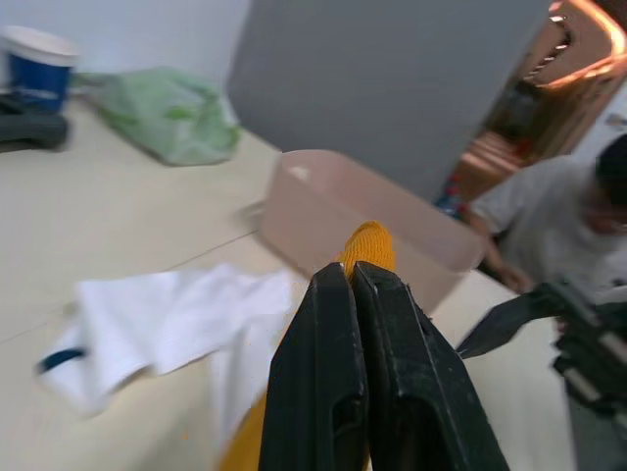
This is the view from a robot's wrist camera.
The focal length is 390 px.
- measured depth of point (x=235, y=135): 0.614 m.
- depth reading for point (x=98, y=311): 0.263 m.
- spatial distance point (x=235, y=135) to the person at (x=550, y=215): 0.762 m.
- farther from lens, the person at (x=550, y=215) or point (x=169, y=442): The person at (x=550, y=215).
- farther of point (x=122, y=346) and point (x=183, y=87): Point (x=183, y=87).
